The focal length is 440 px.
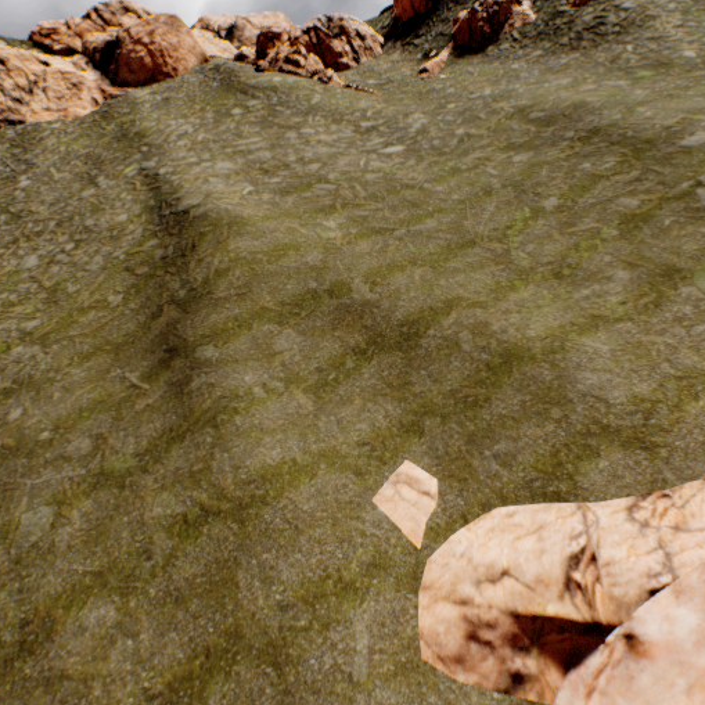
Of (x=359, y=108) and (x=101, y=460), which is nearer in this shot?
(x=101, y=460)

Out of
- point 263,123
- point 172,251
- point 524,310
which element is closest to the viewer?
point 524,310

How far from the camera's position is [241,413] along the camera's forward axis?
43.5ft

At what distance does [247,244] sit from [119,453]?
9452mm

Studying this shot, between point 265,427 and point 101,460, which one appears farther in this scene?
point 101,460

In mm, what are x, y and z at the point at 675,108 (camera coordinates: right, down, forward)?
(14805, -11174, 19274)

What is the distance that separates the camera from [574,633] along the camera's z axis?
24.5ft

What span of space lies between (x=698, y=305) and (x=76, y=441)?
1946 centimetres

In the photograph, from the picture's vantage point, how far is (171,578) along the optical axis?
34.8 feet

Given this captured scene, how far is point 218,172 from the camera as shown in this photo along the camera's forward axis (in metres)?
25.8

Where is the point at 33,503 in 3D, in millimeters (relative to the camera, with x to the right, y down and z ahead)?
(-9265, 4417, 13696)

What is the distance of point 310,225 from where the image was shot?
66.4ft

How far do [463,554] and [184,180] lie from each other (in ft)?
80.5

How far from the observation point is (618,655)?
6895mm

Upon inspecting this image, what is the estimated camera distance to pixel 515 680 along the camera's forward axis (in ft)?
25.1

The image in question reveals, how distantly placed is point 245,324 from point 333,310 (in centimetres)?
312

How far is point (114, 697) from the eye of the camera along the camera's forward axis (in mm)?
9264

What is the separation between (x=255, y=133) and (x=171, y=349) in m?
20.0

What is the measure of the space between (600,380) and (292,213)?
1551cm

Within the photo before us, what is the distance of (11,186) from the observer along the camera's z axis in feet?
104

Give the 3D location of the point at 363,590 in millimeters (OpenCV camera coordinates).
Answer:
(261, 4967, 9251)

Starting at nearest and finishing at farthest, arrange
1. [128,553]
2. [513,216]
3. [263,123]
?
[128,553] < [513,216] < [263,123]

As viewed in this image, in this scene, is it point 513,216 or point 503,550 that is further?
point 513,216
